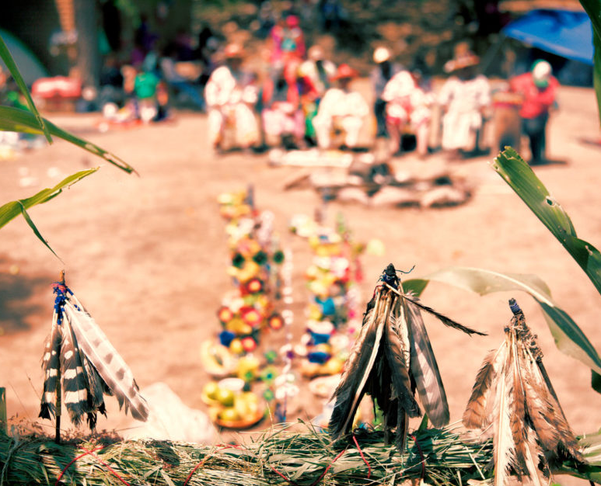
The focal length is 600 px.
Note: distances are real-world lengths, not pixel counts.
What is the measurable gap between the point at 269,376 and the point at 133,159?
22.1 feet

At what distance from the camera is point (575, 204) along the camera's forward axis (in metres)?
7.93

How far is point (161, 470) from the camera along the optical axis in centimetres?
181

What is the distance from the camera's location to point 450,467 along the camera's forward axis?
1821 millimetres

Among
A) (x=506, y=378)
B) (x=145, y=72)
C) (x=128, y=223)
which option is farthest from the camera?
(x=145, y=72)

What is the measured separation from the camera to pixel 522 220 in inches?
292

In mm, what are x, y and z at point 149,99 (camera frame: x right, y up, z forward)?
(-3158, 3004, 12599)

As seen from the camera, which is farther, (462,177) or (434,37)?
(434,37)

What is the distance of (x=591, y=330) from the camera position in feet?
16.5

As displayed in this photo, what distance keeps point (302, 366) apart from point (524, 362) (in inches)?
110

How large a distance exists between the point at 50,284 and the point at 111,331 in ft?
3.84

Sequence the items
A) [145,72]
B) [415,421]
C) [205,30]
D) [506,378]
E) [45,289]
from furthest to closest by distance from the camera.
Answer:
[205,30] → [145,72] → [45,289] → [415,421] → [506,378]

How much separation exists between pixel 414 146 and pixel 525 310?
19.5 feet

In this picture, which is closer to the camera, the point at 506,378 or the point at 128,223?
the point at 506,378

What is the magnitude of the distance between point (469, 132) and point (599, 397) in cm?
667

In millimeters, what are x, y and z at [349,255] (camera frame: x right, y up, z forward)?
(465, -114, 5700)

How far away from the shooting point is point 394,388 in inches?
68.0

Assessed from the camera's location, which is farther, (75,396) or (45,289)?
(45,289)

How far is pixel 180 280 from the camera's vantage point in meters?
5.96

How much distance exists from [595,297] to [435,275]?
13.9 feet

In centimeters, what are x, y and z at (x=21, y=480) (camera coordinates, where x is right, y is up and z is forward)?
(-84, -72, 182)

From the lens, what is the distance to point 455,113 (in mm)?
10081

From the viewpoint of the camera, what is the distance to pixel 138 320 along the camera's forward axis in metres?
5.18
